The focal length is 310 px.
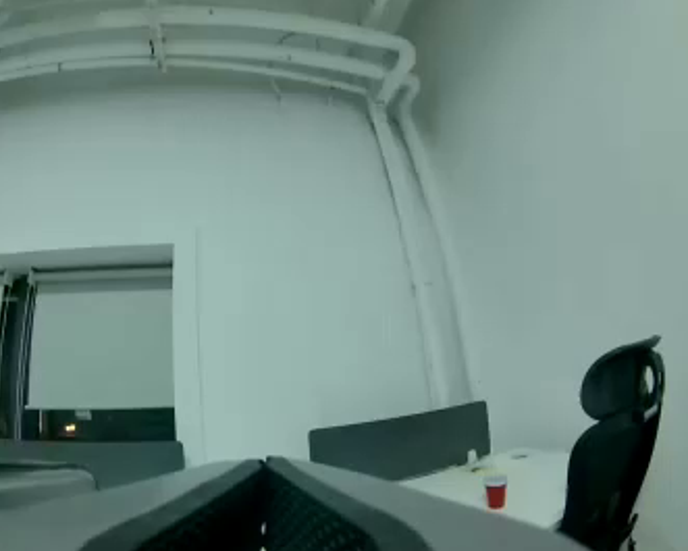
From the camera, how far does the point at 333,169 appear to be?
1.648 metres

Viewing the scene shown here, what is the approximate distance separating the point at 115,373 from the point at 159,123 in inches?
49.94

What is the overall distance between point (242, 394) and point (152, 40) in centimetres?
171.5

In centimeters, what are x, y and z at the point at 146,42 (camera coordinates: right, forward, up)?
(-92.2, 122.1, 122.6)

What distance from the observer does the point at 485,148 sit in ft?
5.013

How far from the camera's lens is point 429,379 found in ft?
4.532

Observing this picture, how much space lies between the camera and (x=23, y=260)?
0.953m

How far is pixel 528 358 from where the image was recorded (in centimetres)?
128.5

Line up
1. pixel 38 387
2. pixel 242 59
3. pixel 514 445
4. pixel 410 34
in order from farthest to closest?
pixel 410 34, pixel 242 59, pixel 514 445, pixel 38 387

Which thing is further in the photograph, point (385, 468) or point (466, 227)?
point (466, 227)

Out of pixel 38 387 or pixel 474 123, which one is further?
pixel 474 123

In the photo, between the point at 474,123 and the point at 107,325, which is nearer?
the point at 107,325

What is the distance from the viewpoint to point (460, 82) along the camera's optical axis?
5.363 ft

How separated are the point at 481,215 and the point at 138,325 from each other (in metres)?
1.688

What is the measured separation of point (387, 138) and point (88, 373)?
196.5 centimetres

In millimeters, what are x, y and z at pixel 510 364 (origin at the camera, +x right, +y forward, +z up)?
(761, 1359, -383)

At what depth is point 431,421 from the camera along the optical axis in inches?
47.10

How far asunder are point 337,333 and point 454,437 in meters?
0.655

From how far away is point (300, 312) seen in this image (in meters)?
1.287

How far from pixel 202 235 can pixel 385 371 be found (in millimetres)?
981

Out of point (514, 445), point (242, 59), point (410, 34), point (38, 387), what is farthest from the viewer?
point (410, 34)

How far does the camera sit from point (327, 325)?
4.305 ft

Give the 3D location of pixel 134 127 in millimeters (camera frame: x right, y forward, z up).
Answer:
(-1032, 1327, 796)
